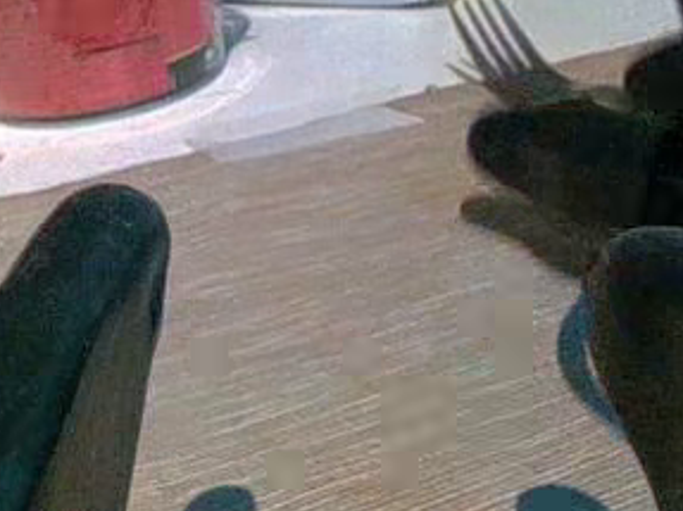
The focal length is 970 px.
Of the point at (222, 357) and the point at (246, 110), the one with the larger depth is the point at (246, 110).
As the crow flies, the point at (293, 193) to the point at (519, 134) is eight centimetres.
The distance between the lens and the point at (398, 36) is forty-one centimetres.
For the point at (293, 193) versus the point at (519, 134), closer to the camera is the point at (519, 134).
Relative to the camera, the point at (110, 169) sits at a depth of thirty-two centimetres.
The z-distance from the camera to the point at (120, 24) is thirty-five centimetres.
